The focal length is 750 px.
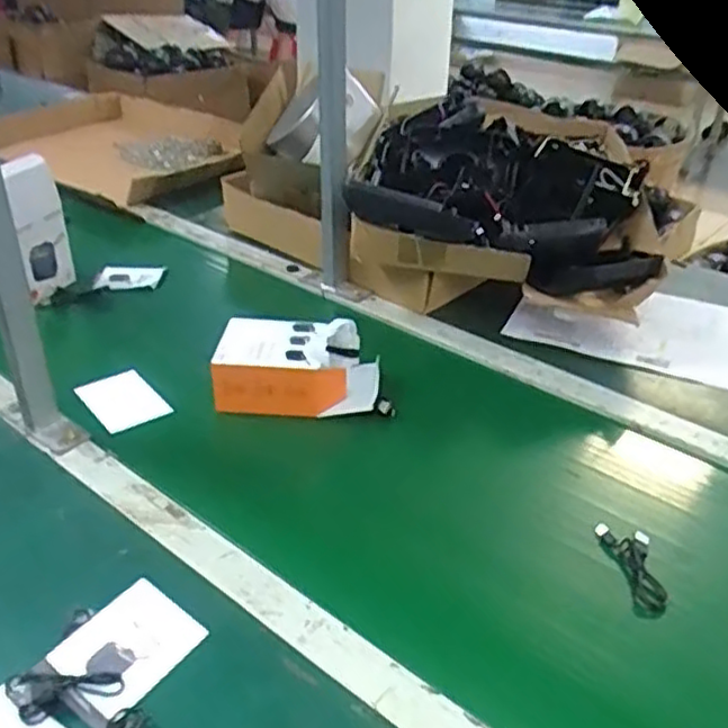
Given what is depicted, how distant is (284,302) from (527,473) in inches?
16.76

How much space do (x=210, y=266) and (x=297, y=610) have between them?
684mm

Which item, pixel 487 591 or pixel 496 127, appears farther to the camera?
pixel 496 127

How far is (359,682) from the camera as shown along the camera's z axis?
52.2cm

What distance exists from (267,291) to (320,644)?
2.004 feet

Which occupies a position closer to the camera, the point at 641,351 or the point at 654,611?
the point at 654,611

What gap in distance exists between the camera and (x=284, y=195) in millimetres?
1081

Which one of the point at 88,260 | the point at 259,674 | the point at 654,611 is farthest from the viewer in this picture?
the point at 88,260

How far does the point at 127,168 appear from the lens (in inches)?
52.59

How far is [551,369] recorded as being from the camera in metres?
0.88

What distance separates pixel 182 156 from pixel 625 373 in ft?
3.03

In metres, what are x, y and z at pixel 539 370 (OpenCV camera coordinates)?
(0.204, 0.008, 0.870)

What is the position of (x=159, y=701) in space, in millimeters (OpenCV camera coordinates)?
(-137, 226, 504)

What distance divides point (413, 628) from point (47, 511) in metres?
0.40

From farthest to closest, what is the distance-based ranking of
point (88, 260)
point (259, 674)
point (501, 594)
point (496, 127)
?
point (88, 260) > point (496, 127) > point (501, 594) > point (259, 674)

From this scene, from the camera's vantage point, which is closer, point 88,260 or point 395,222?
point 395,222

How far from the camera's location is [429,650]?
2.643 feet

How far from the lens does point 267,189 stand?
107.9 cm

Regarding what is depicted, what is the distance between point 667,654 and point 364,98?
0.79 m

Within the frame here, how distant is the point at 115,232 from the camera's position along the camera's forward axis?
3.821 ft

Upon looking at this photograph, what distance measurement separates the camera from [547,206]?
1.00 m

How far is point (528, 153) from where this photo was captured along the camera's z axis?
3.316ft

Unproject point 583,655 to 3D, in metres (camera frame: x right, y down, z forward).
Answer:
(0.229, 0.304, 0.782)
